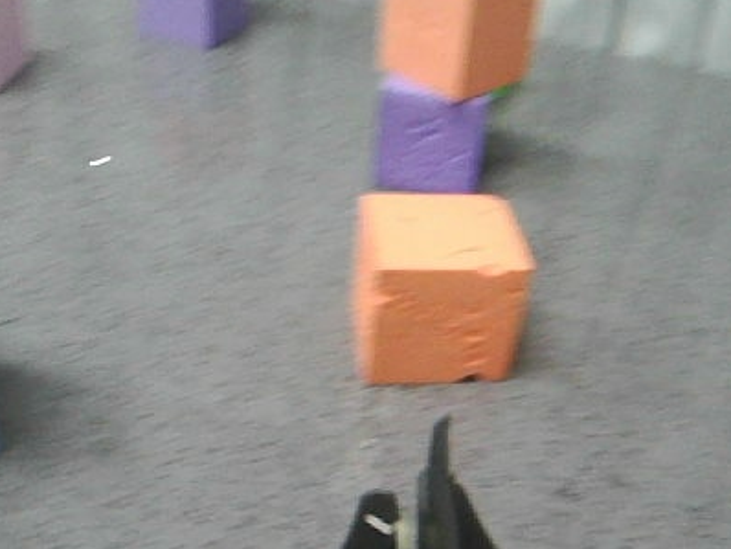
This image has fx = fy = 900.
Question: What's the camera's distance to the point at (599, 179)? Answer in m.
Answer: 0.553 metres

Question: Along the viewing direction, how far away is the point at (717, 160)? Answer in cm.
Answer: 58.7 centimetres

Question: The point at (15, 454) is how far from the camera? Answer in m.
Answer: 0.338 metres

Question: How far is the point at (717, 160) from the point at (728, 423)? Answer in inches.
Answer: 10.4 inches

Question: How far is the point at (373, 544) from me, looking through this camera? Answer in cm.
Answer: 9.6 centimetres

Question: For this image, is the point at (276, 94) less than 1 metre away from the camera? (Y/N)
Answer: Y

